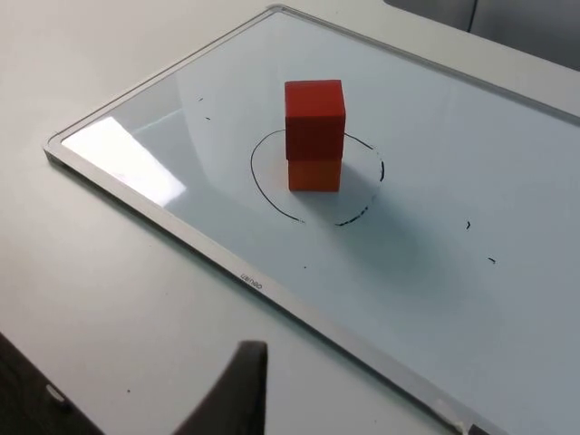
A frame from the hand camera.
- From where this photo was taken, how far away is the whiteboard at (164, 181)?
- Depth: 54.5 cm.
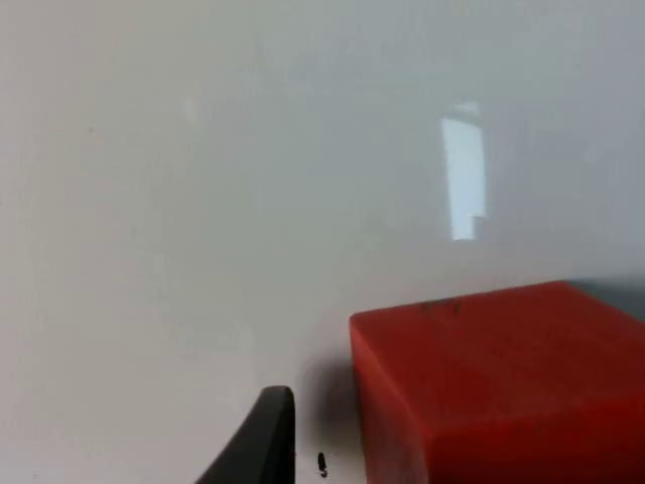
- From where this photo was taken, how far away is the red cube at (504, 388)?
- Depth: 9.3 cm.
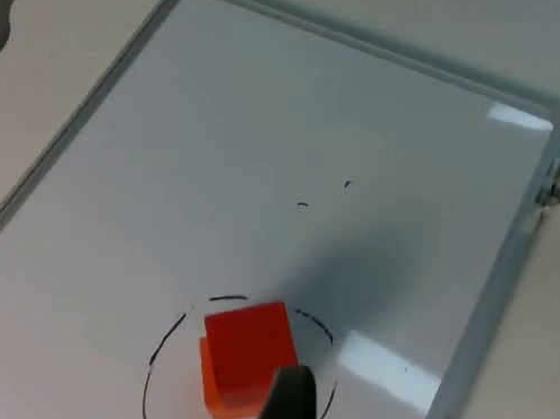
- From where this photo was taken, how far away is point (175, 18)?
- Depth: 67.1 cm.
